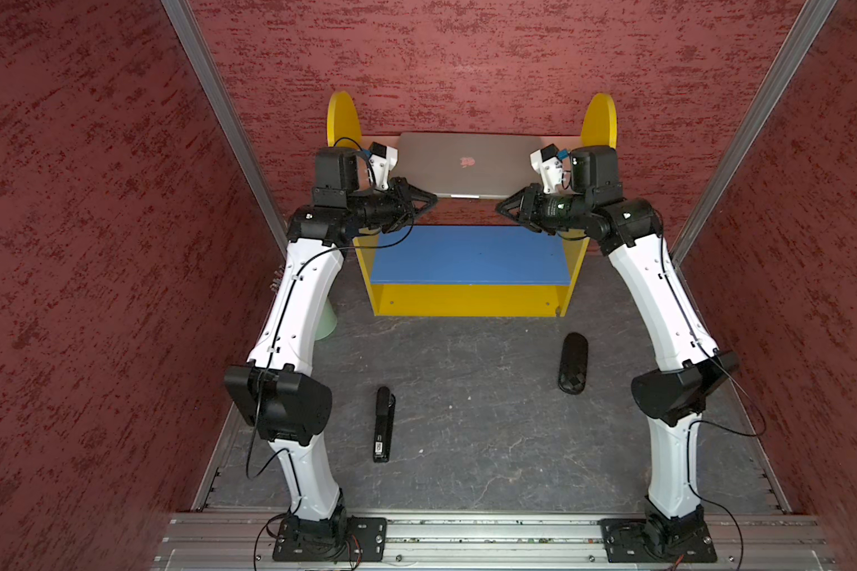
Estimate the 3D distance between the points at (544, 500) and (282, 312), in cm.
62.5
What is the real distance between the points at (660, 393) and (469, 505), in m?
0.459
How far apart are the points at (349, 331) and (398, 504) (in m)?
0.438
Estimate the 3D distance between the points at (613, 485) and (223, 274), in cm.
97.0
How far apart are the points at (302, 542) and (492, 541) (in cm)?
34.2
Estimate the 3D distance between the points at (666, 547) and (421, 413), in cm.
52.1
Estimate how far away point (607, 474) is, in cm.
83.6
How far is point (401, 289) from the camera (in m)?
1.128
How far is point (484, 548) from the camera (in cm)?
75.5
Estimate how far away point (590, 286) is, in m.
1.160
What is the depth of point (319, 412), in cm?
52.7
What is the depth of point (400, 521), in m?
0.789
